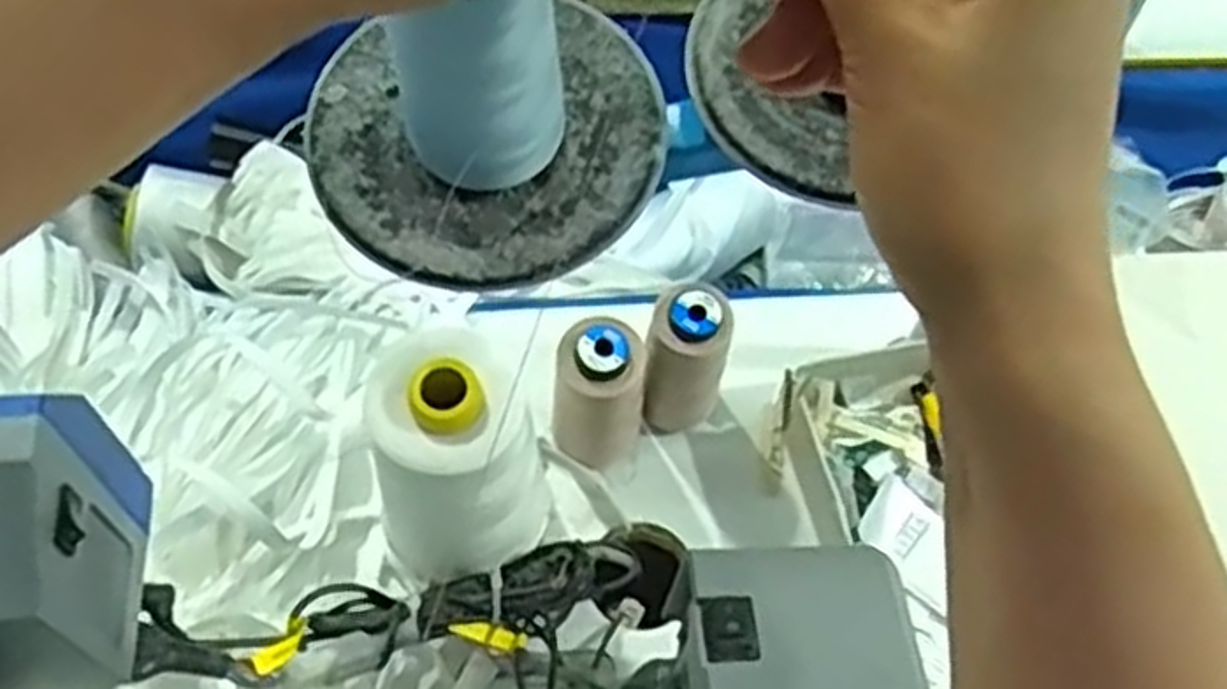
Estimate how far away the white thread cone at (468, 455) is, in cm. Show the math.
Edges: (432, 328), (483, 572)
Real size: about 12.4 cm
Size in pixels = sqrt((483 - 432)^2 + (572 - 328)^2) = 249 px
Focal length: about 1210 px
Depth = focal length * real size / size in pixels = 1210 * 12.4 / 249 = 60.3 cm
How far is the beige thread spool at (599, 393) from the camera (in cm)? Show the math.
Edges: (604, 316), (594, 469)
Real size: about 8.4 cm
Size in pixels = sqrt((604 - 594)^2 + (469 - 316)^2) = 153 px
Depth = focal length * real size / size in pixels = 1210 * 8.4 / 153 = 66.4 cm
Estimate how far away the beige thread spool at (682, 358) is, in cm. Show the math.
Edges: (700, 283), (670, 433)
Real size: about 8.5 cm
Size in pixels = sqrt((700 - 670)^2 + (433 - 283)^2) = 153 px
Depth = focal length * real size / size in pixels = 1210 * 8.5 / 153 = 67.2 cm
